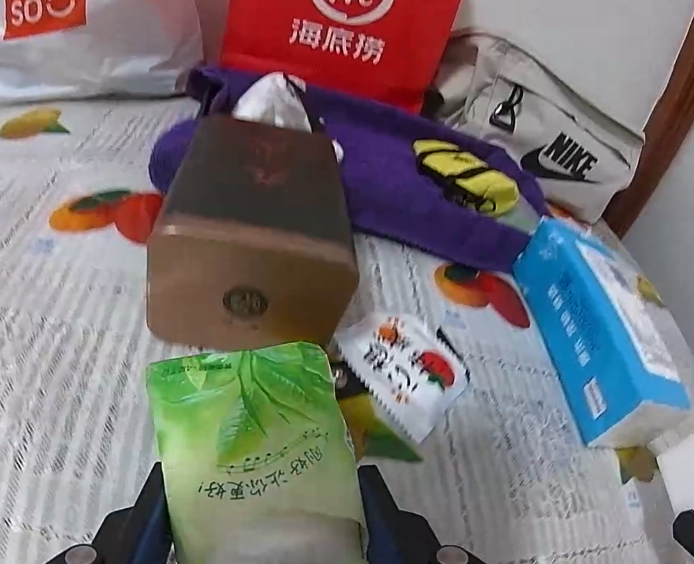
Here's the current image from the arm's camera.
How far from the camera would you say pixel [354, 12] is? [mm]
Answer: approximately 383 millimetres
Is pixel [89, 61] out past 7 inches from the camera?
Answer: yep
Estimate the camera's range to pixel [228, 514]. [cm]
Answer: approximately 8.6 centimetres
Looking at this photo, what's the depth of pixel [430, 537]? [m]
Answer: approximately 0.081 metres
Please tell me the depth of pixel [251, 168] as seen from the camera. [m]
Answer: approximately 0.187 metres
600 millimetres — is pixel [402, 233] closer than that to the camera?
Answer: yep
